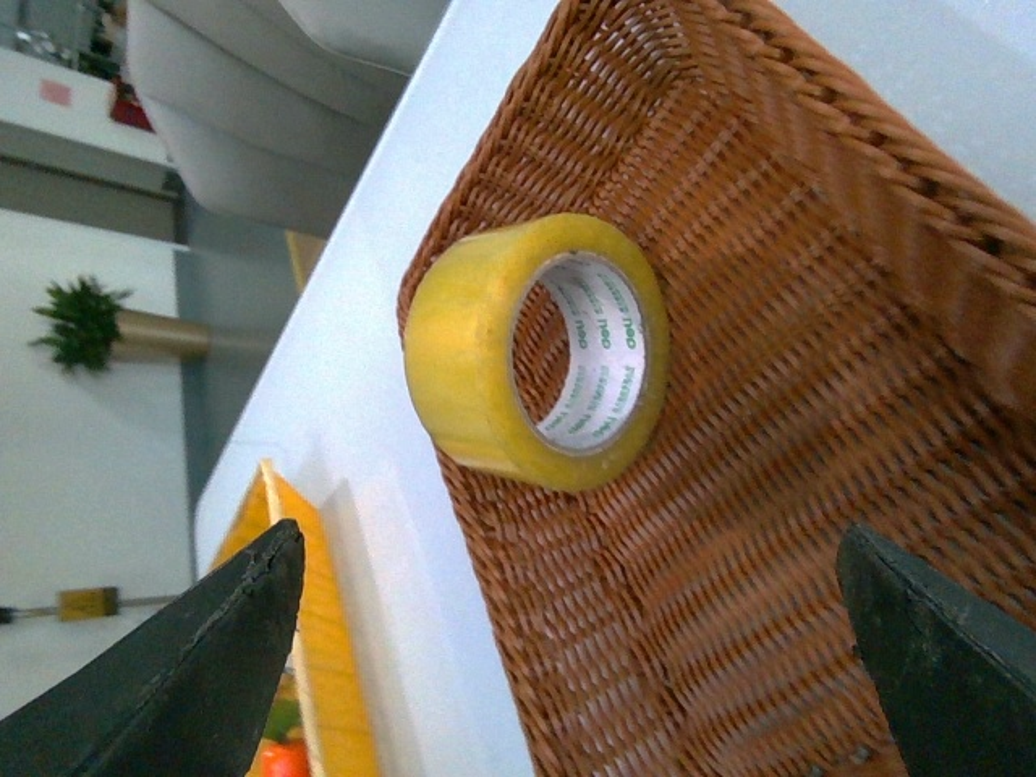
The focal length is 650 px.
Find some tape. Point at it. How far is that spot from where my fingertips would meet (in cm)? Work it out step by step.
Where the fingertips would meet: pixel (568, 540), depth ≈ 10.0 cm
Tape: pixel (599, 279), depth ≈ 28.0 cm
Ahead = object depth - fingertip depth = 28.0 - 10.0 = 18.0 cm
Right of the fingertips ≈ 2.8 cm
Down from the fingertips ≈ -7.3 cm
Distance = sqrt(ahead^2 + right^2 + down^2) = sqrt(18.0^2 + 2.8^2 + (-7.3)^2) = 19.6 cm
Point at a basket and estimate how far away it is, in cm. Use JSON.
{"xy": [847, 279], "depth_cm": 23.6}
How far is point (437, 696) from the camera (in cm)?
44.1
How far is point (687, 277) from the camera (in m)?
0.295
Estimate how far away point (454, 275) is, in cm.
25.5
